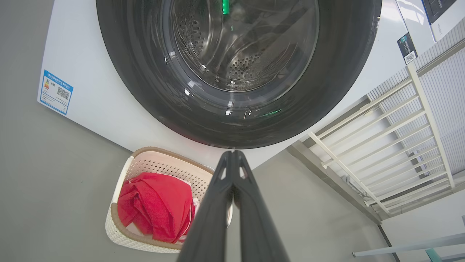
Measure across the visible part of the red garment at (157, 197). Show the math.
Physical size ≈ 15.5 cm
Edge pixels: (150, 234), (163, 174)
Size in pixels = √((163 - 150)² + (234 - 174)²) = 61 px
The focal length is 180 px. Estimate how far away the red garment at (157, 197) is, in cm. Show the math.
Depth = focal length · physical size / size in pixels = 180 · 15.5 / 61 = 45.7 cm
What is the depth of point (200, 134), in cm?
45.1
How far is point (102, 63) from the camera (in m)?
0.356
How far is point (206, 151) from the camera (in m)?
0.520
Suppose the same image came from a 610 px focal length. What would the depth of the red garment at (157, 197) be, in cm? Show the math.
Depth = focal length · physical size / size in pixels = 610 · 15.5 / 61 = 155.0 cm
